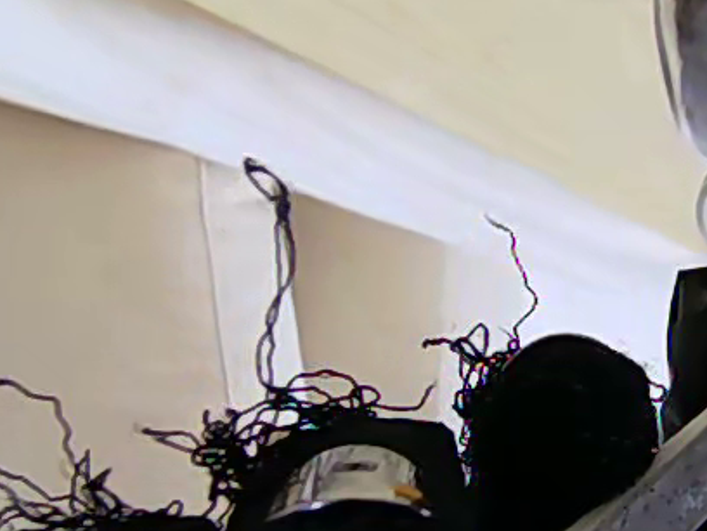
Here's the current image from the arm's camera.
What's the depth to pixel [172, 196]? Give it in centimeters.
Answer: Its depth is about 42.3 cm.
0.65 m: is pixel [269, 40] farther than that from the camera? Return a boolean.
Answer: false
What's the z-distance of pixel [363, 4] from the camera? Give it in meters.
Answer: About 0.398 m from the camera.
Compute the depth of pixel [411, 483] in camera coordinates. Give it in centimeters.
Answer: The depth is 7.7 cm.
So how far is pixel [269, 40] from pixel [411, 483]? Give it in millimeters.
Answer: Somewhere around 395 mm.
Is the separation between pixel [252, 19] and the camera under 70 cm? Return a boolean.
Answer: true
